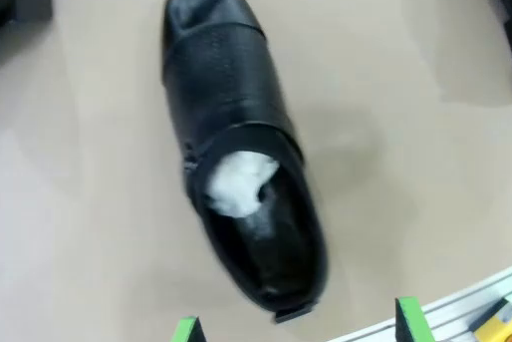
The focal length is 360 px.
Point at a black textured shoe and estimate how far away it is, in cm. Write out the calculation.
Position in the image: (226, 104)
Edges: (184, 159), (293, 130)
Size in the image = sqrt((293 - 184)**2 + (159 - 130)**2) = 113 px
Real size ~ 7.1 cm
Depth = focal length * real size / size in the image = 360 * 7.1 / 113 = 22.6 cm
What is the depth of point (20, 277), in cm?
30.2
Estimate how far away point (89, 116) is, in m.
0.278
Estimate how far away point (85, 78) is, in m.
0.271
